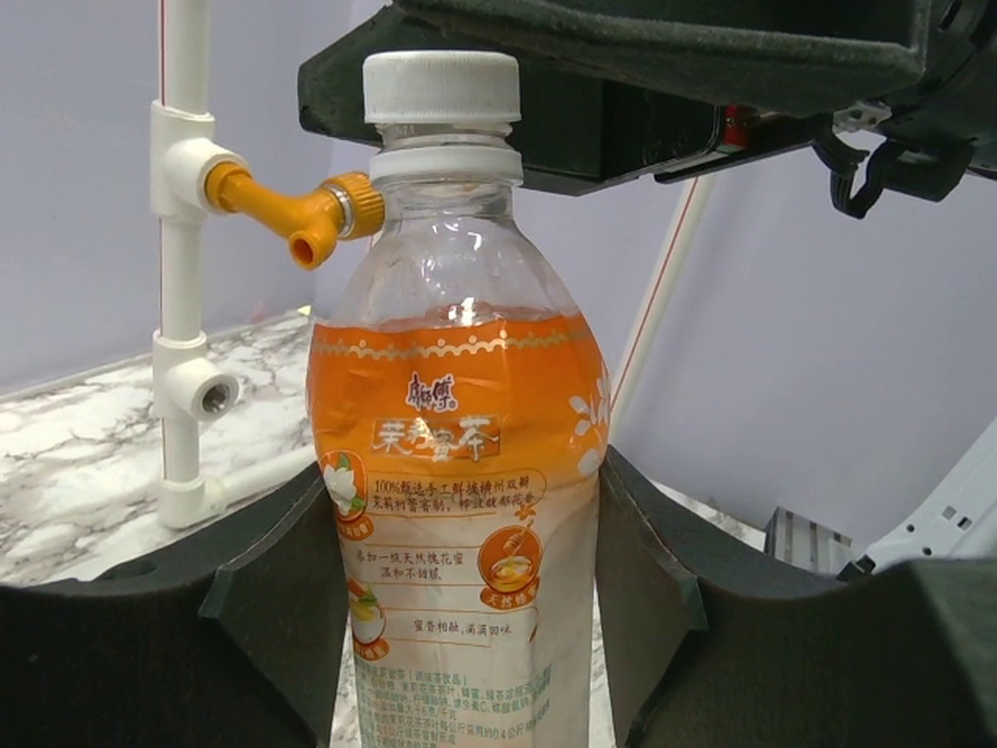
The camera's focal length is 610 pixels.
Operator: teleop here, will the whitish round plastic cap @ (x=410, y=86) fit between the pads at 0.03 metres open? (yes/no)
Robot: yes
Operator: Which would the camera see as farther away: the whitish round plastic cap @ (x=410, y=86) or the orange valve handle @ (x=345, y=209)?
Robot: orange valve handle
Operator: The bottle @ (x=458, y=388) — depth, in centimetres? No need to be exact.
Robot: 10
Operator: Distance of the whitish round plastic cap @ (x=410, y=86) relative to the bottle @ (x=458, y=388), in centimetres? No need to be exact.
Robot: 5
